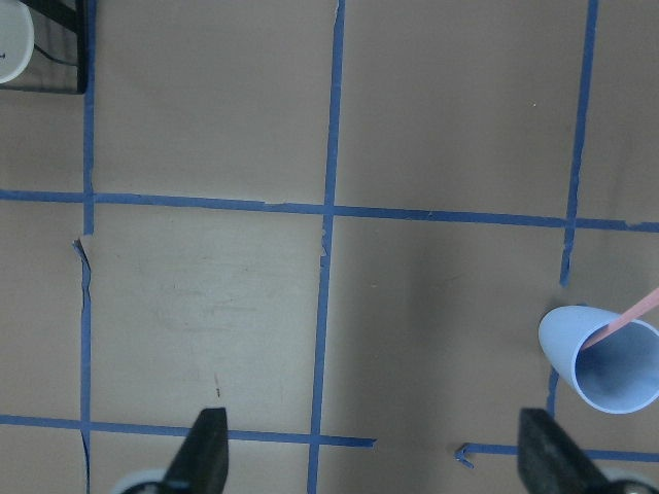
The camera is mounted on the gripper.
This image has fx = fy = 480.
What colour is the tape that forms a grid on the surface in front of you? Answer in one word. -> Blue
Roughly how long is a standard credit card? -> A standard credit card is about 8.6 centimetres long.
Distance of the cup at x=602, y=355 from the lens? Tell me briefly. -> The camera is separated from the cup at x=602, y=355 by 46.0 centimetres.
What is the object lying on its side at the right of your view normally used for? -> Holding drinks
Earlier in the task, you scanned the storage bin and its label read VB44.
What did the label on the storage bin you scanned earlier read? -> VB44
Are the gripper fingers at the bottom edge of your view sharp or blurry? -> Blurry
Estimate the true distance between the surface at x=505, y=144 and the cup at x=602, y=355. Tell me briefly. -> The distance separating the surface at x=505, y=144 and the cup at x=602, y=355 is roughly 22.5 centimetres.
